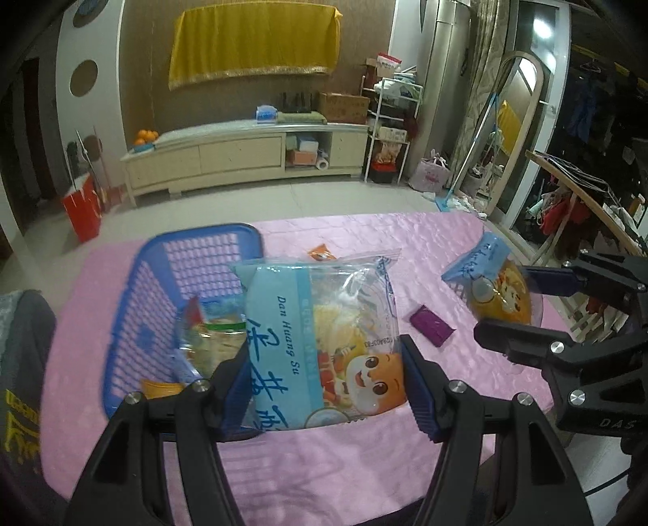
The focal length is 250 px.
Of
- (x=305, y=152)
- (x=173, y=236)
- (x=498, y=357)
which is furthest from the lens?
(x=305, y=152)

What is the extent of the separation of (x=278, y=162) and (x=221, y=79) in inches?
31.12

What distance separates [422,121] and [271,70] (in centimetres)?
114.5

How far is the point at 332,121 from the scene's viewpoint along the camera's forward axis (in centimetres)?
146.3

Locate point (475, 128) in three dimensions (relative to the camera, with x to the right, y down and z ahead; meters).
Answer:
(1.158, -1.121, 1.458)

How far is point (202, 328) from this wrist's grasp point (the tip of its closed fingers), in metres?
0.221

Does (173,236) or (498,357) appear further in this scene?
(498,357)

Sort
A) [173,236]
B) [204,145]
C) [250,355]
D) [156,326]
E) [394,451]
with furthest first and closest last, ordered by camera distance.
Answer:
[204,145] > [173,236] > [156,326] > [394,451] > [250,355]

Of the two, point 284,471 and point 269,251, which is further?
point 269,251

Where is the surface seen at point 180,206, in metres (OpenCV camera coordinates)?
(-0.922, -0.403, 1.317)

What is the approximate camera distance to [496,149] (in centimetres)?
190.3

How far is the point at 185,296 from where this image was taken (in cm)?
34.9

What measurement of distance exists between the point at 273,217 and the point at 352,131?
82.3 centimetres

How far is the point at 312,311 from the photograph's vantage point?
0.094m

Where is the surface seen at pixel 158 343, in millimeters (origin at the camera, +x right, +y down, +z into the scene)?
(-220, 94, 259)

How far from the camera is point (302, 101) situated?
4.939 ft

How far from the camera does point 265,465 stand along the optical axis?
8.35 inches

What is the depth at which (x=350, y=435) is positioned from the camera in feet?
0.826

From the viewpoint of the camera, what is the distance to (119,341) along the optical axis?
0.570ft

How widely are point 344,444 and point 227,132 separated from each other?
1.569 meters

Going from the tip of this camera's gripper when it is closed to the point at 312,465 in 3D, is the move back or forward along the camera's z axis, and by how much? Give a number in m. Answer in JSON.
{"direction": "forward", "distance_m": 0.089}

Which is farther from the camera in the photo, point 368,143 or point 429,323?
point 368,143

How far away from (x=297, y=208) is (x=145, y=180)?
3.468 ft

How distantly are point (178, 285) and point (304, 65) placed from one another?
67.66 inches

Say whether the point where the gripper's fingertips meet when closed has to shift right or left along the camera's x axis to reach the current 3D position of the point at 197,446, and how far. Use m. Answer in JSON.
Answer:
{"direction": "left", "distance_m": 0.033}

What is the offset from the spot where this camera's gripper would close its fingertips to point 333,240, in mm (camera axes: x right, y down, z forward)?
(12, -98, 381)

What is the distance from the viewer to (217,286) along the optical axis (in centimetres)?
35.9
